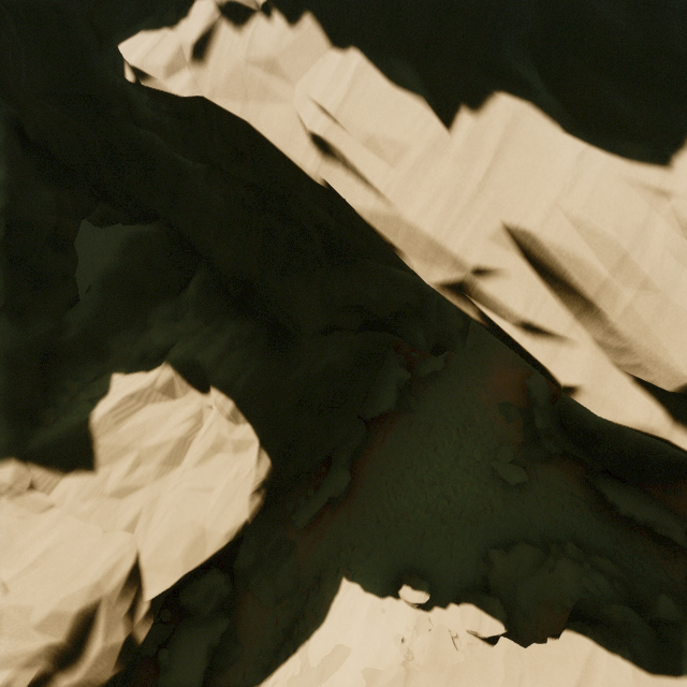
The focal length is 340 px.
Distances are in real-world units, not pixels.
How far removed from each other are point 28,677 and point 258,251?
12.3m

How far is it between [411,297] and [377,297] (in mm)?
1238

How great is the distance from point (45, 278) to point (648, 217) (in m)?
16.0

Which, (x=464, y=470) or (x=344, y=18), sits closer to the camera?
(x=344, y=18)

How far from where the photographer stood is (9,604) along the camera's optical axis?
313 inches

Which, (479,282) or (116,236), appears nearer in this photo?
(479,282)

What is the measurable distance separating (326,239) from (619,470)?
19.9 meters

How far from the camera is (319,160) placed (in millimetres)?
7203

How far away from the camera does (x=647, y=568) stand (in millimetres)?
16391

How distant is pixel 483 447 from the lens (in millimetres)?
19250

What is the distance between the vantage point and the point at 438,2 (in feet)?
20.6

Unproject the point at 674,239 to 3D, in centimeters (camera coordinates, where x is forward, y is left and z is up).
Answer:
(564, -544, 170)

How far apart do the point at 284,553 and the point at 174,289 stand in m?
11.5

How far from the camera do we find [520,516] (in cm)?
1719

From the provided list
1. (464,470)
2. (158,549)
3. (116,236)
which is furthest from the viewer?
(116,236)

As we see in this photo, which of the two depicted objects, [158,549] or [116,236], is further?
[116,236]

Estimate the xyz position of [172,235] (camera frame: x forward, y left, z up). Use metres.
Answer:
(12.76, 6.36, 4.01)

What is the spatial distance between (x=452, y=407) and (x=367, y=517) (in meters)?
8.41

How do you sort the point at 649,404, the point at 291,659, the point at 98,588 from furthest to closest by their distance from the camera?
the point at 291,659 > the point at 98,588 > the point at 649,404

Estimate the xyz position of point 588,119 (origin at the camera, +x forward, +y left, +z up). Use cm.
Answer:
(608, -434, 396)

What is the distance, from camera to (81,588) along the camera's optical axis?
352 inches

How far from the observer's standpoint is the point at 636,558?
54.5ft

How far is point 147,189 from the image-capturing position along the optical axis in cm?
1248
